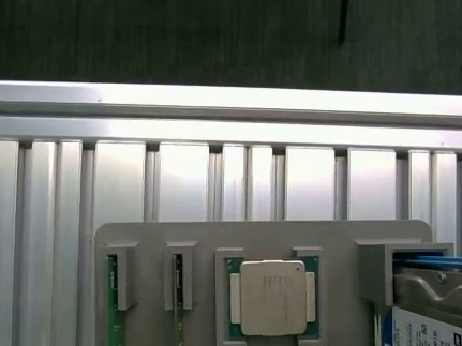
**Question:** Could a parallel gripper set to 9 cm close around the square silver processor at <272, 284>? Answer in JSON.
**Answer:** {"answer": true}

